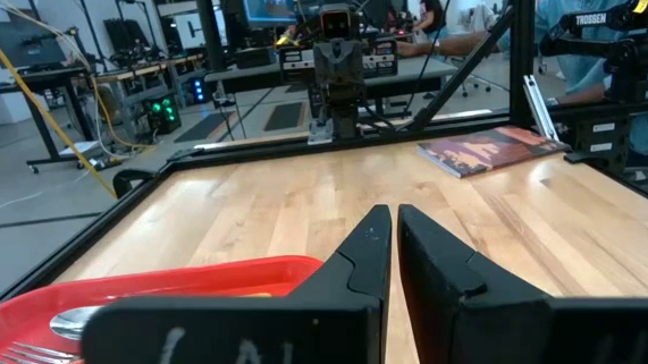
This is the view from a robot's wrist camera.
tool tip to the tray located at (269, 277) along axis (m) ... 0.23
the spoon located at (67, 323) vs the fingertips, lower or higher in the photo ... lower
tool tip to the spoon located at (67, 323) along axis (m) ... 0.16
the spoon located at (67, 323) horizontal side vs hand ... left
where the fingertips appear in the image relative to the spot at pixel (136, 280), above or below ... above
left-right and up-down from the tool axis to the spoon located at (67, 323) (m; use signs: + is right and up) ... (-0.28, -0.20)
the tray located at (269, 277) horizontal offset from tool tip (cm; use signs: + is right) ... -11
